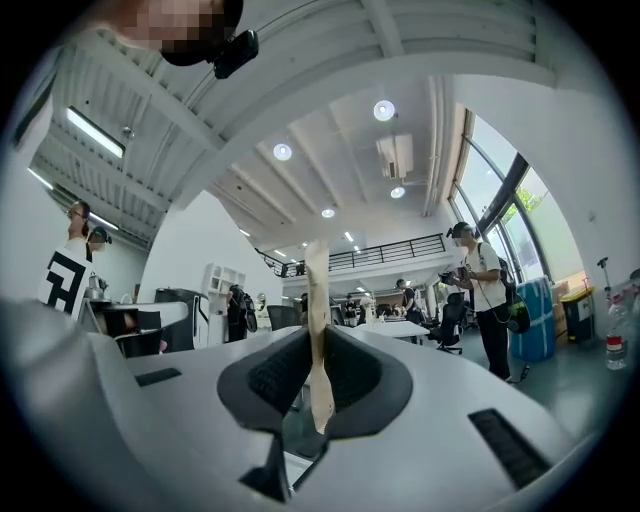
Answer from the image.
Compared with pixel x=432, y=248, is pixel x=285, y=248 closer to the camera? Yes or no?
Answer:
No.
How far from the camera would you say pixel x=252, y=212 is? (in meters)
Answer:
6.84
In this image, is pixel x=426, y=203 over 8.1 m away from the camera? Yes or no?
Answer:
No.
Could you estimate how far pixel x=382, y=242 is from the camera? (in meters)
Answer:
5.62
